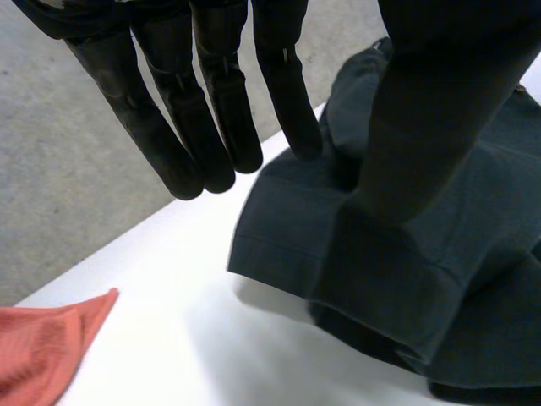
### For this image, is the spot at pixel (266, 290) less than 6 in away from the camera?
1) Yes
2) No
2) No

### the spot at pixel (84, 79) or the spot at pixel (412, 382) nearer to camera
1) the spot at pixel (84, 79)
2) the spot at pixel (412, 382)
2) the spot at pixel (412, 382)

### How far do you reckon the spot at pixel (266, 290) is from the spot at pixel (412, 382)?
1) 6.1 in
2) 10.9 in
1) 6.1 in

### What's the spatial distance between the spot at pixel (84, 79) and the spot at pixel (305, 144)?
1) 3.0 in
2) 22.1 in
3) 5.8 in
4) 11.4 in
2) 22.1 in

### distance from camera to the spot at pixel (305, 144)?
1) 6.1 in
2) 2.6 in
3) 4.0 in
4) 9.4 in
1) 6.1 in

